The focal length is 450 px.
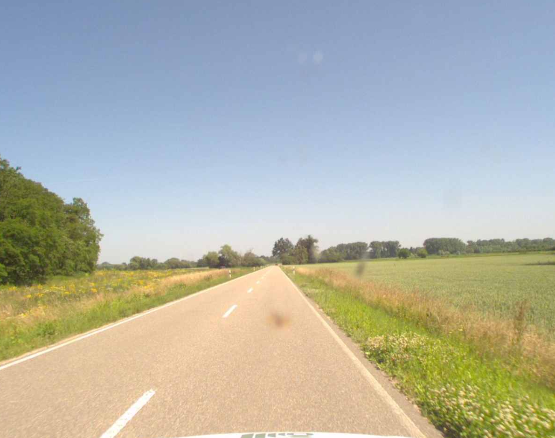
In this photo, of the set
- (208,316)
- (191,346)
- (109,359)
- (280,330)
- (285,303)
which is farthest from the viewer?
(285,303)

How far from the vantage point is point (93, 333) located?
10477mm

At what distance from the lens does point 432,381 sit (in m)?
5.27

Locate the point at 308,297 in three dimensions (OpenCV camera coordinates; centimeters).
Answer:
(135, 359, 2055)

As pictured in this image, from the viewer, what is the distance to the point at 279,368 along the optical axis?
6414mm

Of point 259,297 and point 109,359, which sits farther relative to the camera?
point 259,297

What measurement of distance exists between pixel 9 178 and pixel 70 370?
69.9 metres

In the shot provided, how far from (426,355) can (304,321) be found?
614 cm

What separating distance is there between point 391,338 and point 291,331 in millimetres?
3104

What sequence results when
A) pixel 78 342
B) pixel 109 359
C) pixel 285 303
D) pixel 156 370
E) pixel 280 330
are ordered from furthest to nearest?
pixel 285 303 → pixel 280 330 → pixel 78 342 → pixel 109 359 → pixel 156 370

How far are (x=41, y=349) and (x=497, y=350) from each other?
27.0 ft

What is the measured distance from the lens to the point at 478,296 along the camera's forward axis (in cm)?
2023

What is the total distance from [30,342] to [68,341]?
0.74m

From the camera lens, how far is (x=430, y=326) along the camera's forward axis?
9803mm

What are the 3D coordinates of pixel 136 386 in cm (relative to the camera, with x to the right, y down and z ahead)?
(-180, 212, 555)

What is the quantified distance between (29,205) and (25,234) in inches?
161

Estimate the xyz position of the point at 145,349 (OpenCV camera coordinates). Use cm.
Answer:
(-249, 241, 820)

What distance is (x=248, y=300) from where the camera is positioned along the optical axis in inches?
751

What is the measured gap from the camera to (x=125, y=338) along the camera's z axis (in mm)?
9610

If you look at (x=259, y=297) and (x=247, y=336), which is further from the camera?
(x=259, y=297)

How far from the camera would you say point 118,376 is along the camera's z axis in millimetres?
6091

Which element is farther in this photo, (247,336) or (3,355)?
(247,336)

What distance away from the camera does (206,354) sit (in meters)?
7.60
